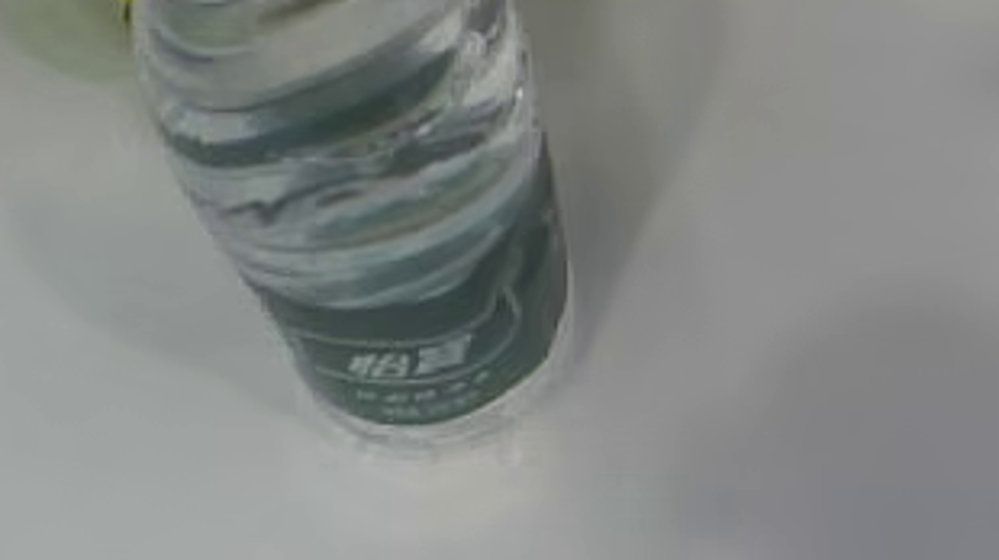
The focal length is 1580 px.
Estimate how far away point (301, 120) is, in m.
0.226
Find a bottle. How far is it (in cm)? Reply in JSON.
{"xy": [336, 75], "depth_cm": 22.1}
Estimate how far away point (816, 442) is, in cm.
32.6
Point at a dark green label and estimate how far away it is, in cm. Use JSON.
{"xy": [430, 358], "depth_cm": 28.5}
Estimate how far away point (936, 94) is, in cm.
34.9
